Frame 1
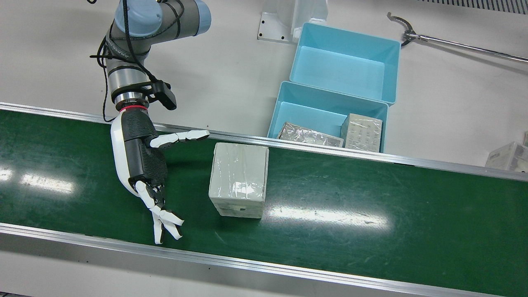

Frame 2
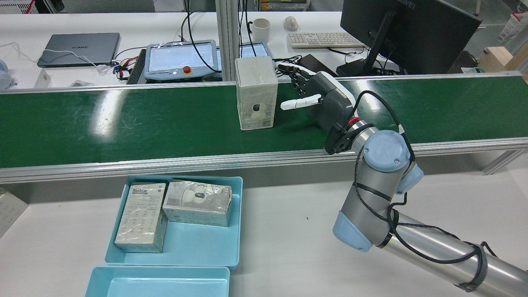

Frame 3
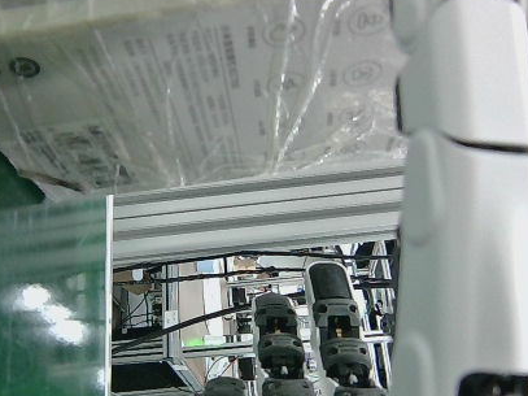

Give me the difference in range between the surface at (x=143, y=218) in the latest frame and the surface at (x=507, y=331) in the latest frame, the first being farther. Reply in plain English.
Close to 40.7 cm.
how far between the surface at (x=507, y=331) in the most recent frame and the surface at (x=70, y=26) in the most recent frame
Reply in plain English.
12.2 cm
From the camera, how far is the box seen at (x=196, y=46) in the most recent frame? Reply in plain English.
The camera is 15.4 cm from the box seen at (x=196, y=46) in the most recent frame.
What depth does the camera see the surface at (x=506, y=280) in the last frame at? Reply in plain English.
6.9 cm.
